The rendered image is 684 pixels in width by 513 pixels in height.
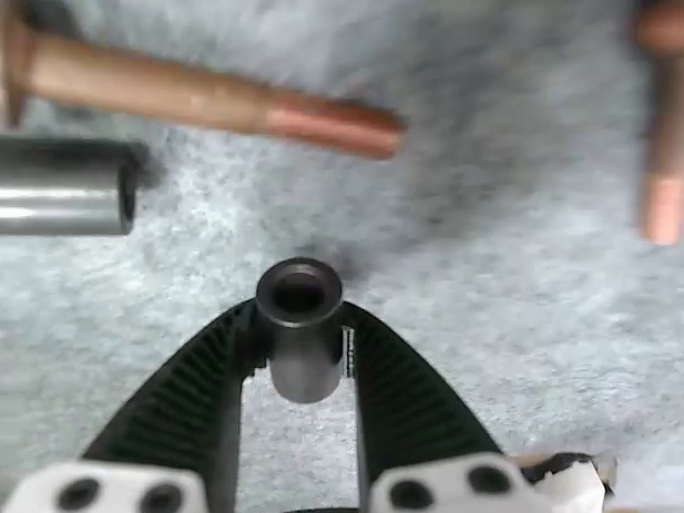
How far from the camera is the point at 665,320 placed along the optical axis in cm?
17.5

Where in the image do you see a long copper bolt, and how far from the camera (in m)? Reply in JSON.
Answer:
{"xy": [206, 95], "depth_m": 0.084}

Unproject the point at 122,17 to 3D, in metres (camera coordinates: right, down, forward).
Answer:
(-0.035, -0.038, 0.080)

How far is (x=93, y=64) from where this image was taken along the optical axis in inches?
3.04

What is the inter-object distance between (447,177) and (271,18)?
0.052 metres

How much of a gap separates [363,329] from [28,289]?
81 mm

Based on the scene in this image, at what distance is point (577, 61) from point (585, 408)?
0.544ft

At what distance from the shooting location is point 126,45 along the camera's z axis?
83 millimetres

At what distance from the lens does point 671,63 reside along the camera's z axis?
0.094 m

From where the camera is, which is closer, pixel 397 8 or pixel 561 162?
pixel 397 8

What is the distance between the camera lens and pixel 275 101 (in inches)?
3.48

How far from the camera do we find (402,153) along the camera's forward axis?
0.108 metres

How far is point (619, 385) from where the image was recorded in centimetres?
20.5

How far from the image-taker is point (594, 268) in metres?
0.148

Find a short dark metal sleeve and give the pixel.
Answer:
(300, 295)

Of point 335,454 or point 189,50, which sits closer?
point 189,50

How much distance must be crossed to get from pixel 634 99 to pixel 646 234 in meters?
0.043

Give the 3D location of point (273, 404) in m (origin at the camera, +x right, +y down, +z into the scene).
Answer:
(-0.024, 0.052, 0.176)
